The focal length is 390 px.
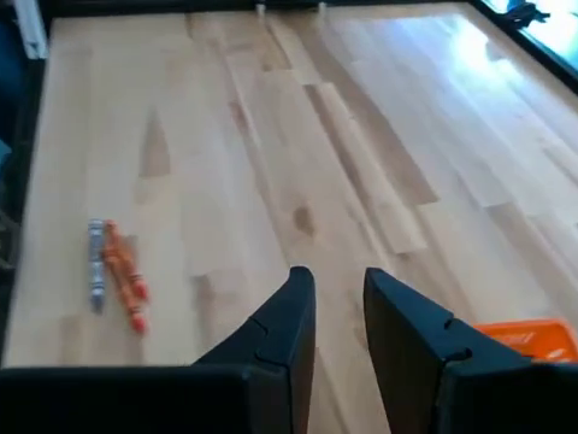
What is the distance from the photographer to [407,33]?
64.2 centimetres

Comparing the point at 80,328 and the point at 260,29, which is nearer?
the point at 80,328

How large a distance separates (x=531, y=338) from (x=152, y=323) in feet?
0.938

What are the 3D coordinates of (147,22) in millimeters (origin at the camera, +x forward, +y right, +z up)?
(601, -214, 295)

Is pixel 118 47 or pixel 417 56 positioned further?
pixel 417 56

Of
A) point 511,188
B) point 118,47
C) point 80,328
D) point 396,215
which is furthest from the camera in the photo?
point 118,47

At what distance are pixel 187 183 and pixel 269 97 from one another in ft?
0.577

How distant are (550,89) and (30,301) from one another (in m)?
0.702

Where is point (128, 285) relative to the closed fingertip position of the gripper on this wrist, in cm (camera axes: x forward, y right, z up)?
(22.0, -14.8, -3.7)

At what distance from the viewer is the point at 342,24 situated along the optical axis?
64.2 cm

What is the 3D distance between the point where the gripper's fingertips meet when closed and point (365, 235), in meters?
0.278

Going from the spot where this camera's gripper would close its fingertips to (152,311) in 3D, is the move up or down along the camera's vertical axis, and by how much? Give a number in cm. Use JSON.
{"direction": "down", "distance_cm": 5.7}

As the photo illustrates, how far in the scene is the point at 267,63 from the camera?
0.555 m

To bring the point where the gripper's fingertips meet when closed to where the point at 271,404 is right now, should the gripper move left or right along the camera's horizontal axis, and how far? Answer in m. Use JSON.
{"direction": "left", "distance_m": 0.018}

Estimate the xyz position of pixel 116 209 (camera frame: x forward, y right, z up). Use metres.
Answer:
(0.381, -0.165, 0.007)

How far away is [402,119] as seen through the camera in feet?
1.635

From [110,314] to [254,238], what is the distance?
0.135 m

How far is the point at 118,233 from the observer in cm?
36.3

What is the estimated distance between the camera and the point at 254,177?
1.371ft

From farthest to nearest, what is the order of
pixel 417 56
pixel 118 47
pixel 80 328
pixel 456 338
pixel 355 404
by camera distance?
1. pixel 417 56
2. pixel 118 47
3. pixel 80 328
4. pixel 355 404
5. pixel 456 338

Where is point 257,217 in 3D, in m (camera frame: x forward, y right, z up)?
(0.386, -0.031, -0.001)

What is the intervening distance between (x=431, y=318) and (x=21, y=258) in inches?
14.62

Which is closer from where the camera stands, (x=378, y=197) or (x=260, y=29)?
(x=378, y=197)

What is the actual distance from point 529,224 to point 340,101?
0.269m

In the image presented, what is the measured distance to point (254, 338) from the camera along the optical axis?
0.218 ft

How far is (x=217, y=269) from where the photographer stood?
1.138 feet

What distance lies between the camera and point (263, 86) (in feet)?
1.710
